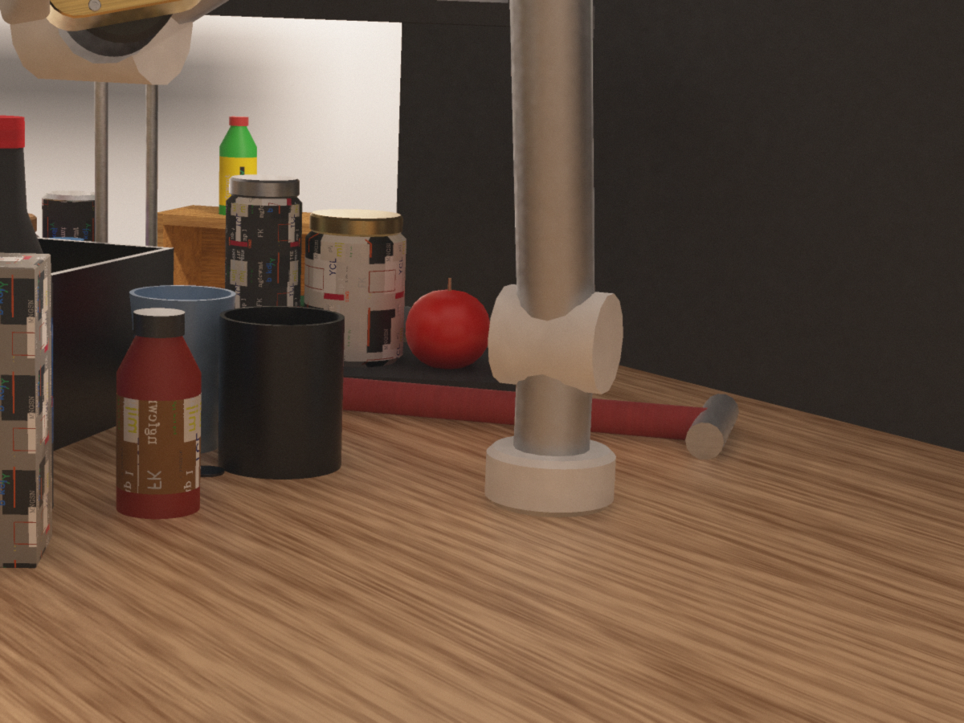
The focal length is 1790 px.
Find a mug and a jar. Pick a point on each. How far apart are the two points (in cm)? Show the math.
Mug: at (280, 392), depth ≈ 114.8 cm
Jar: at (263, 240), depth ≈ 145.7 cm
Offset across the image ≈ 12.8 cm
Depth offset = 145.7 - 114.8 = 30.9 cm
Straight-line distance = sqrt(offset across the image^2 + depth offset^2) = sqrt(12.8^2 + 30.9^2) = 33.4 cm
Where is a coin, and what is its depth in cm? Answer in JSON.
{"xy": [211, 471], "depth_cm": 116.5}
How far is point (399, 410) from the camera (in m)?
1.35
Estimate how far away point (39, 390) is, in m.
0.95
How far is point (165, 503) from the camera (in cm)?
105.5
